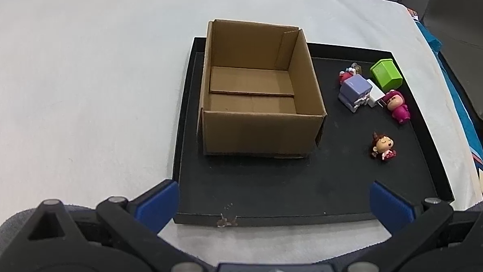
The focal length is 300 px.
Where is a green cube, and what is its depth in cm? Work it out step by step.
Pixel: (387, 73)
Edge pixels: (377, 61), (394, 89)
Size in the image = sqrt((394 - 377)^2 + (89 - 61)^2) = 33 px
Actual size ≈ 5.8 cm
Depth = focal length * actual size / size in the image = 300 * 5.8 / 33 = 52.7 cm
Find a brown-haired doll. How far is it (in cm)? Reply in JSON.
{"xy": [382, 144], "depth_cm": 42.3}
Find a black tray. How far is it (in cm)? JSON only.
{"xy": [278, 197], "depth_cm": 37.3}
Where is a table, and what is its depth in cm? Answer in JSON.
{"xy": [56, 67], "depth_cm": 45.2}
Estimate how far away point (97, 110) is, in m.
0.413
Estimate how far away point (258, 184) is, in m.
0.380
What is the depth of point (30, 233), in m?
0.062
